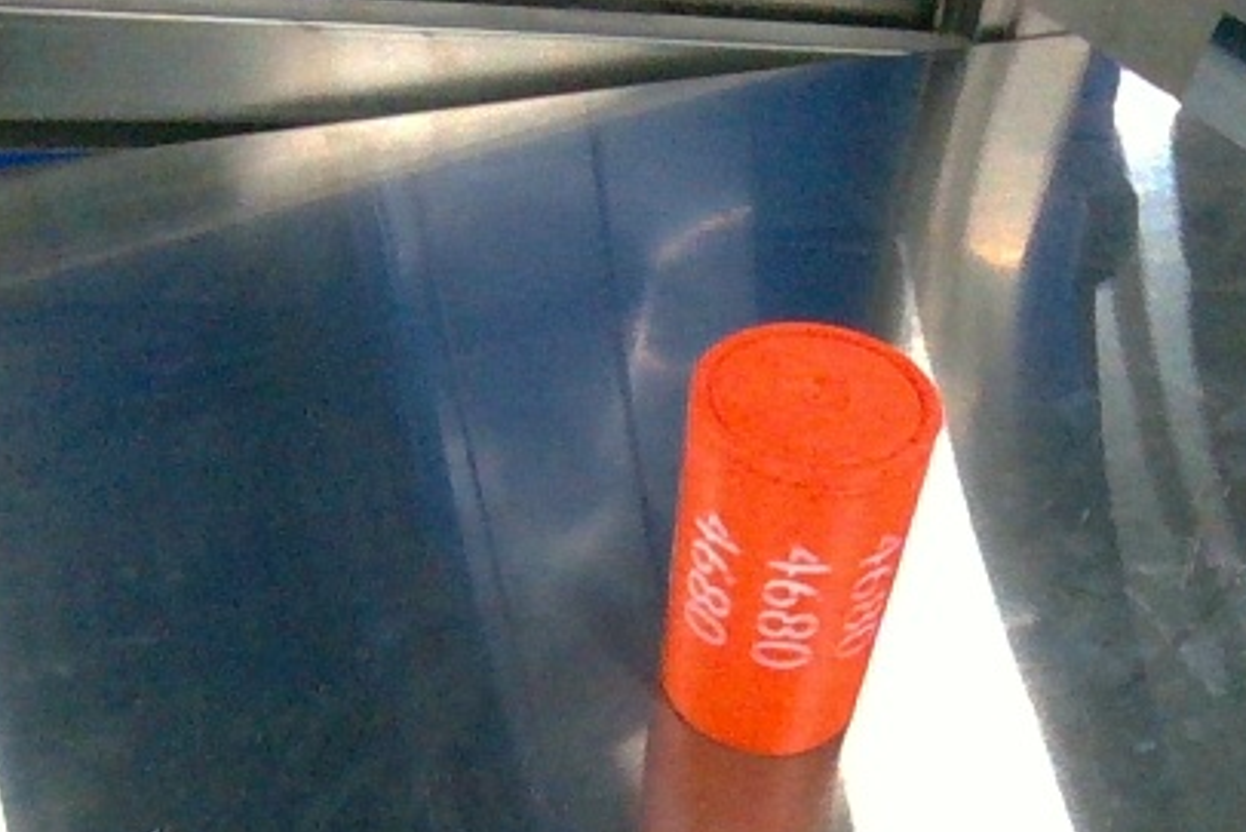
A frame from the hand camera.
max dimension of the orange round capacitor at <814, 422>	95 mm
